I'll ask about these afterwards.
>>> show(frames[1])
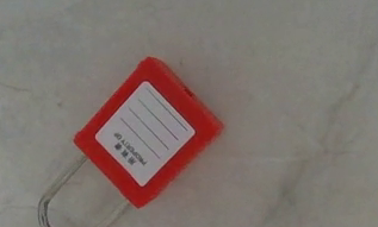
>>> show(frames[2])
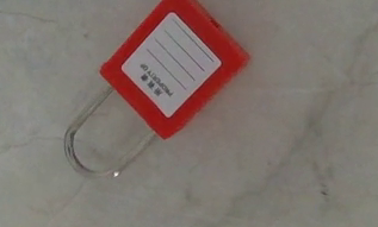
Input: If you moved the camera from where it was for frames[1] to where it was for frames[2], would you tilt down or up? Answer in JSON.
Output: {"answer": "down"}
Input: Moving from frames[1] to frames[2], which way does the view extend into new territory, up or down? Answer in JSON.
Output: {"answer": "down"}
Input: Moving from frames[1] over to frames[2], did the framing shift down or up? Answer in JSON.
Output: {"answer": "down"}
